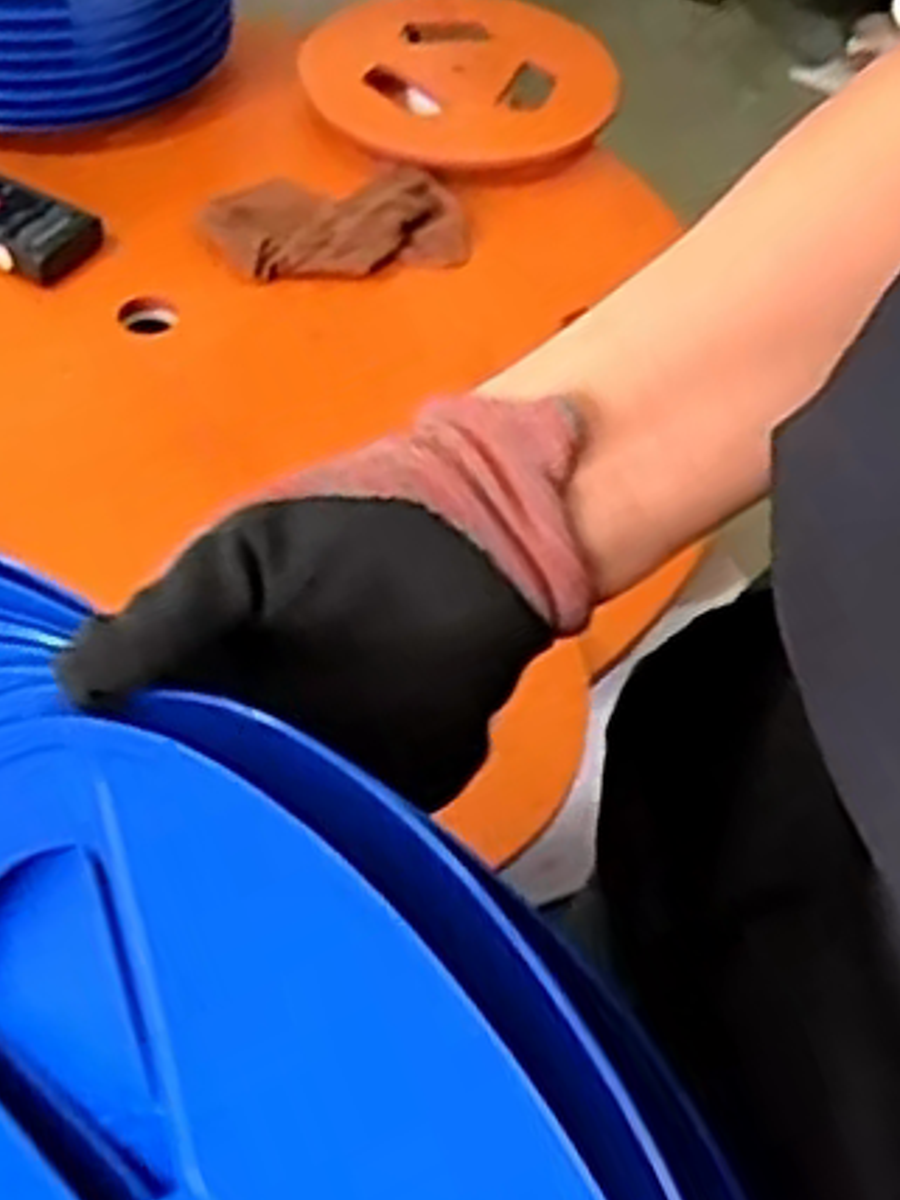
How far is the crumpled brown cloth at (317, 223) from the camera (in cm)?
123.1
